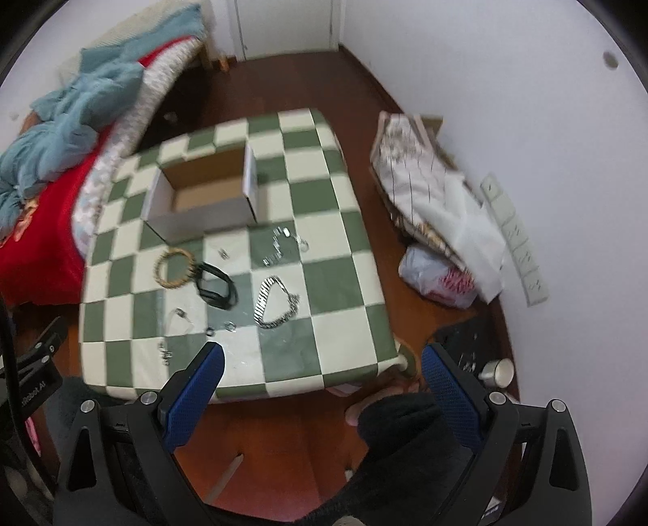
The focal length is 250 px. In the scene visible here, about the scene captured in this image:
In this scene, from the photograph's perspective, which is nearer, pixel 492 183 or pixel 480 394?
pixel 480 394

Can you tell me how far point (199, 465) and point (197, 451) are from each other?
0.059 meters

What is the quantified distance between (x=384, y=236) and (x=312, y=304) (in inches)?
25.52

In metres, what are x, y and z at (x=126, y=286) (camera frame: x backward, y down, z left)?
(-0.348, 0.021, 0.353)

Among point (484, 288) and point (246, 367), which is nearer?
point (246, 367)

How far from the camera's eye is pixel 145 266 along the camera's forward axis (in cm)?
36.2

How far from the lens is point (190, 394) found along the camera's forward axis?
0.240ft

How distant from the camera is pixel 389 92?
3.840 feet

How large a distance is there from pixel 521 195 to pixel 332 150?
0.582 meters

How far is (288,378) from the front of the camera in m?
0.310

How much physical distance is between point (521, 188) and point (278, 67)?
193.7 cm

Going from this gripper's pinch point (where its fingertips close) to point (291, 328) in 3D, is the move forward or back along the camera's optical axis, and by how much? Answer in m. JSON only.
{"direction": "forward", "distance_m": 0.205}

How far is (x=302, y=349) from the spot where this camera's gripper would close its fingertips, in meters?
0.208

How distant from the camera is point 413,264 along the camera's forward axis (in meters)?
0.772

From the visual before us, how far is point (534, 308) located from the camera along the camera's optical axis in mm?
556

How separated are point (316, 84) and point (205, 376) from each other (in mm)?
1842

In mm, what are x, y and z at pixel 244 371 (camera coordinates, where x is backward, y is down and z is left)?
(-311, 131, 107)

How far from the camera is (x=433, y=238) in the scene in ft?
2.132

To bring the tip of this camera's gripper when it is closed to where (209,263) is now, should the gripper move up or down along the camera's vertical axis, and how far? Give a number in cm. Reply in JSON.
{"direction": "up", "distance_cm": 5.5}

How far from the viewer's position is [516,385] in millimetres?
626

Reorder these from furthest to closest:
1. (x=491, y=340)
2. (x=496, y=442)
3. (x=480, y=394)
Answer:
(x=491, y=340) > (x=480, y=394) > (x=496, y=442)

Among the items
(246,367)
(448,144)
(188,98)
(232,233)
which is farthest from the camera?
(188,98)

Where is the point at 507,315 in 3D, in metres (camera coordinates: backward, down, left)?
(-0.690, 0.142, -0.644)

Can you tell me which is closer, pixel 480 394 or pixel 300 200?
pixel 480 394

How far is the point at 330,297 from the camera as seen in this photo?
0.351 meters

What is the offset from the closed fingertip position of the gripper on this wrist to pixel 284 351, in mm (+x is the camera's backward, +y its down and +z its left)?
(-194, 65, 52)

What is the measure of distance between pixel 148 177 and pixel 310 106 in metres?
1.148
